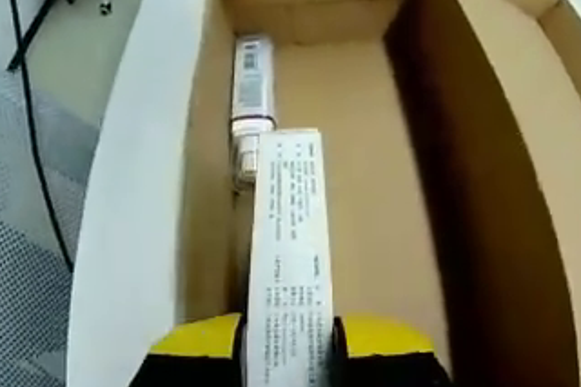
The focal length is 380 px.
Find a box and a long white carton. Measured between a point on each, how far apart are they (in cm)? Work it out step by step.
Box: at (503, 218), depth ≈ 16.9 cm
Long white carton: at (291, 278), depth ≈ 12.2 cm
Gap across the image ≈ 10.7 cm
Depth gap = 16.9 - 12.2 = 4.7 cm
Total distance = √(gap across the image² + depth gap²) = √(10.7² + 4.7²) = 11.7 cm
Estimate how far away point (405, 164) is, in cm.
24.9
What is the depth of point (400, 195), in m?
0.238
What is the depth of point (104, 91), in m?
1.358
